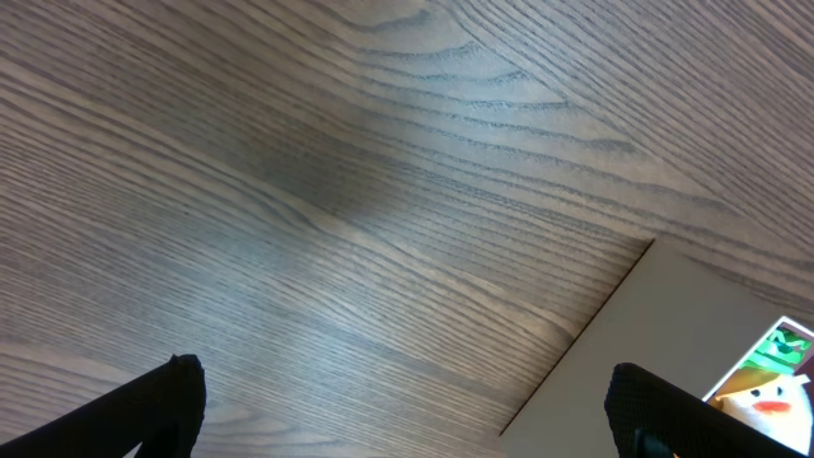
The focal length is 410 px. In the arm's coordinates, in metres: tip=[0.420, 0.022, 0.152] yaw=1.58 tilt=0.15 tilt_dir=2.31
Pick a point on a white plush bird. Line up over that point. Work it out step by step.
White plush bird: pixel (770, 406)
Where the gripper would land: (377, 194)
Offset right in the image ~ 0.260 m
Offset up in the image ~ -0.141 m
Image right, in the arm's axes = (cos(yaw), sin(yaw)) = (cos(1.58), sin(1.58)) = (-0.009, 1.000)
Image up, in the arm's axes = (-sin(yaw), cos(yaw)) = (-1.000, -0.009)
Move = offset right * image right + offset up * image up = 0.260 * (-0.009, 1.000) + (-0.141) * (-1.000, -0.009) = (0.139, 0.261) m
Goal = tip + move = (0.420, 0.022) + (0.139, 0.261) = (0.559, 0.283) m
Length of the move = sqrt(0.139**2 + 0.261**2) = 0.296 m
Already lined up (within 0.02 m)? 0.296 >= 0.02, so no
